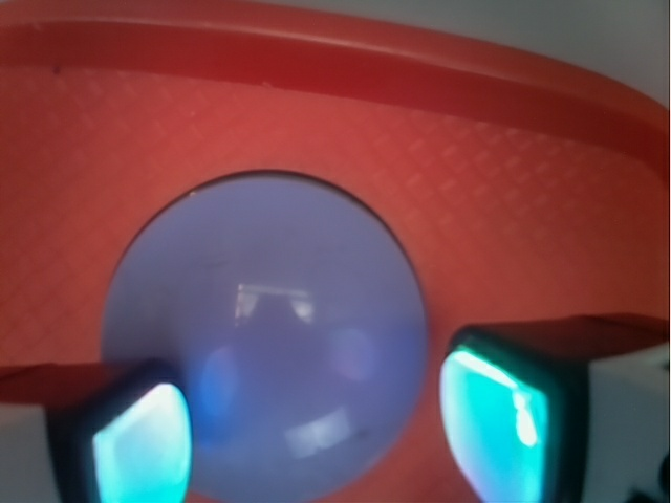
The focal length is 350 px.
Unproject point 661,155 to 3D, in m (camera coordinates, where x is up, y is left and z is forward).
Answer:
(0.038, -0.129, 0.115)

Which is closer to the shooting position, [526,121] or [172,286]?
[172,286]

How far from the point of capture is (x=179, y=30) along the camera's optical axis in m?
0.10

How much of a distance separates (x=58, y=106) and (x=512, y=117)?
14.8cm

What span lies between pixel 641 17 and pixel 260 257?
121 millimetres

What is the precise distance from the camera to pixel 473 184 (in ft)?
0.37

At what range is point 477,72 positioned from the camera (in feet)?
0.33

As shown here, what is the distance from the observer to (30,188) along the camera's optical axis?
10.1 cm

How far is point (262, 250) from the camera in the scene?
0.07 m

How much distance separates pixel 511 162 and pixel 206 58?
0.341 ft

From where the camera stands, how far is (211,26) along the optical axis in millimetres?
95

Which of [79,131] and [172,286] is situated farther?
[79,131]

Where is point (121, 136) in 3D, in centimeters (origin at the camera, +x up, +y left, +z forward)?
(3.7, 6.1, 10.4)

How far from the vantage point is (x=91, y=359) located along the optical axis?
0.331 ft

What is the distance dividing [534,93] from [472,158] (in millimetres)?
27

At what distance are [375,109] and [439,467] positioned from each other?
11.8cm

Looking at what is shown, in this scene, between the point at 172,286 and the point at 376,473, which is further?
the point at 376,473

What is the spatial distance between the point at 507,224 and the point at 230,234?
91 mm

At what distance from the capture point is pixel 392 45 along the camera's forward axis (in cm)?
9.8

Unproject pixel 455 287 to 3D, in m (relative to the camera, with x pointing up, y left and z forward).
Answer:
(-0.010, -0.044, 0.111)

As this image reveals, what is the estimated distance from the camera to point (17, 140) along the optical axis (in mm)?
101
